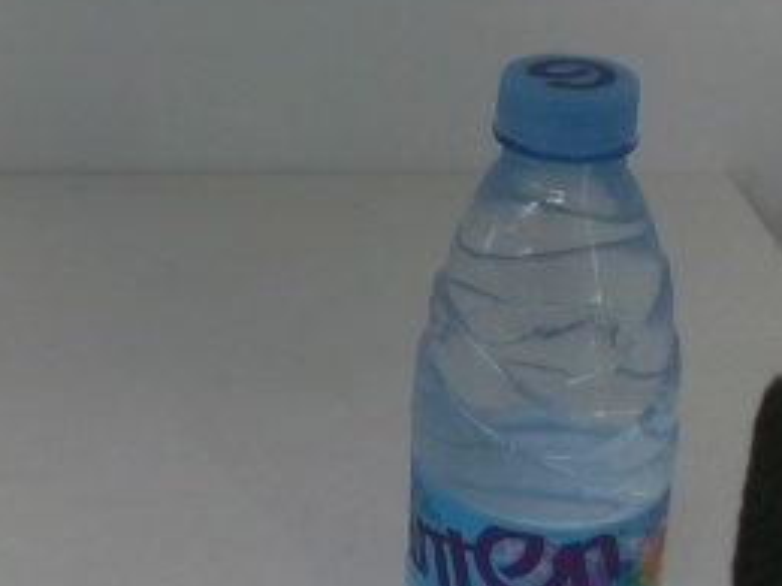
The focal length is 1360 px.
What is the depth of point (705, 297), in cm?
54.4
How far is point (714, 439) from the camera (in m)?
0.452
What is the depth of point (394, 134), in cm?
64.1
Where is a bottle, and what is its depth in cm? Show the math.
Pixel: (548, 345)
Edge pixels: (419, 353), (678, 362)
Size in the image = sqrt((678 - 419)**2 + (362 - 353)**2) = 259 px
True size ~ 6.0 cm
Distance from the camera = focal length * true size / size in the image = 1360 * 6.0 / 259 = 31.5 cm
